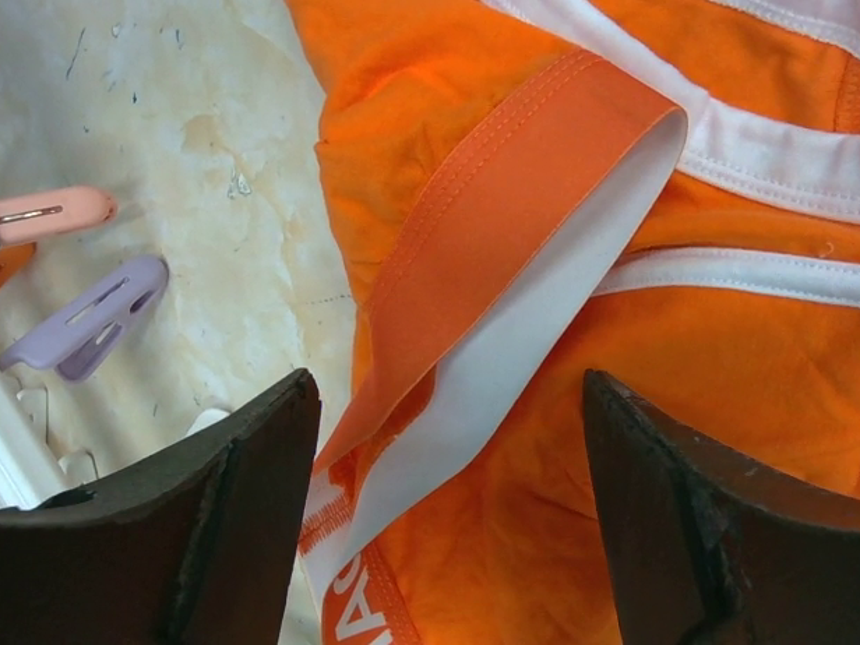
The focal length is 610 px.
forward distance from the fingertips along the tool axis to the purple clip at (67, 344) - 4.6 centimeters
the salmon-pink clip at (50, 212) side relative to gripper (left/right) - left
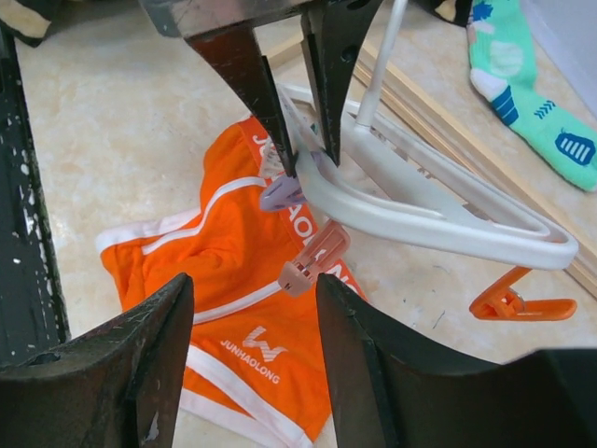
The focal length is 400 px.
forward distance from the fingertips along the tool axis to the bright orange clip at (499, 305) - 2.7 centimeters
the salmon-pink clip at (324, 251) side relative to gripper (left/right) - right
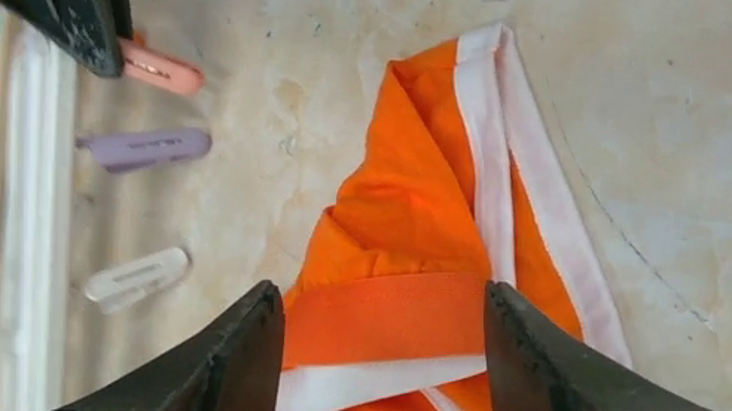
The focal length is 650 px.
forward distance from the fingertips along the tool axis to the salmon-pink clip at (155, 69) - 18.1 centimeters
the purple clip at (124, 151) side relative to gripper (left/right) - left
